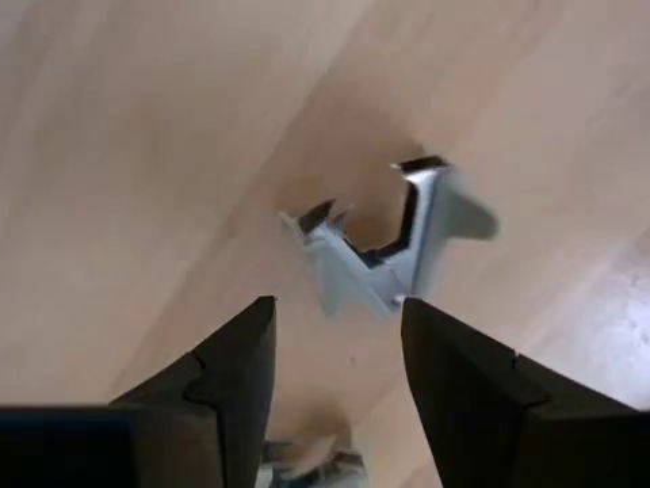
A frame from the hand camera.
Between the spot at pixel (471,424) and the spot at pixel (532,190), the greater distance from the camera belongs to the spot at pixel (532,190).
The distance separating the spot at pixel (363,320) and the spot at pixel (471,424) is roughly 4 in.
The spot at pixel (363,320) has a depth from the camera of 7 in.
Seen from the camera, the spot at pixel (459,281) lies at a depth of 7 in.
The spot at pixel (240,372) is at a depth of 3 in.
